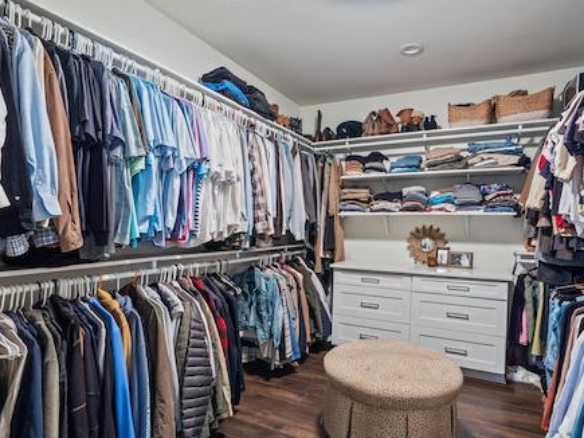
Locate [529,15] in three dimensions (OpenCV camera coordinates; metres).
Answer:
(1.52, -1.30, 2.11)

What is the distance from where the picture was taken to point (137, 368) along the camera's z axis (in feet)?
5.27

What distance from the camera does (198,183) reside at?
1939 millimetres

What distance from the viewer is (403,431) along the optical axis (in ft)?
5.30

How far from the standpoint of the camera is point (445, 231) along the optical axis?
3.27 meters

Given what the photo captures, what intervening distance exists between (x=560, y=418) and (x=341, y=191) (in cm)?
248

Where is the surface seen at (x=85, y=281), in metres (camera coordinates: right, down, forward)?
(-0.95, 0.28, 1.65)

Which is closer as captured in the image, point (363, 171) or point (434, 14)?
point (434, 14)

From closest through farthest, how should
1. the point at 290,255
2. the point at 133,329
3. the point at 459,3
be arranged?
the point at 133,329 < the point at 459,3 < the point at 290,255

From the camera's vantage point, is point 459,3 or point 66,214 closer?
point 66,214

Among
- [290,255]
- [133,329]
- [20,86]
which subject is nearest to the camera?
[20,86]

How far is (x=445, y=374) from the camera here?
174 cm

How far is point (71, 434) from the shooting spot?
1369 mm

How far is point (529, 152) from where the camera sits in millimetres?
2975

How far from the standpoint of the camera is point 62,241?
51.0 inches

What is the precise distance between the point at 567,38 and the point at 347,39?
1.56 m

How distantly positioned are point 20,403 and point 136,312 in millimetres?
502

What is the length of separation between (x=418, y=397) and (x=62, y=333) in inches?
59.8

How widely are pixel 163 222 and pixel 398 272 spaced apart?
1.96 meters

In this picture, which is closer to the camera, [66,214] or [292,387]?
[66,214]

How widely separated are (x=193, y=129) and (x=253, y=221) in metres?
0.76

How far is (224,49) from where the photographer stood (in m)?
2.72

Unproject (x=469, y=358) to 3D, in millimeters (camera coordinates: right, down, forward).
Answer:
(1374, 1064, 2668)
